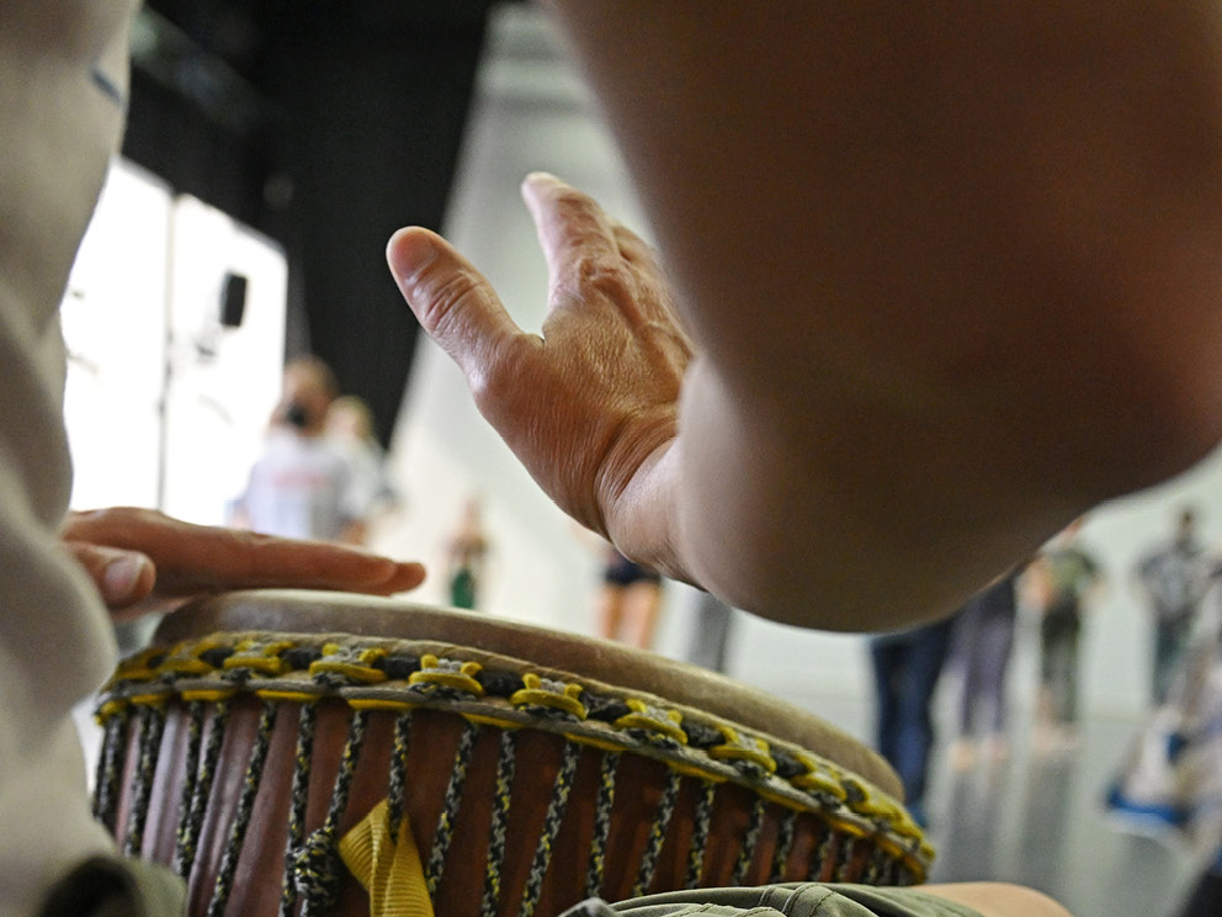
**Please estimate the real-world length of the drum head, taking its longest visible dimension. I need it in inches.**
It comes to about 12.7 inches.

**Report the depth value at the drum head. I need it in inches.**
About 34.1 inches from the camera.

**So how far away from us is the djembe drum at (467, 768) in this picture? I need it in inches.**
Depth: 33.7 inches.

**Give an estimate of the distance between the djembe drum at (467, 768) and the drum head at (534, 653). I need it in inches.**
~2.2 inches

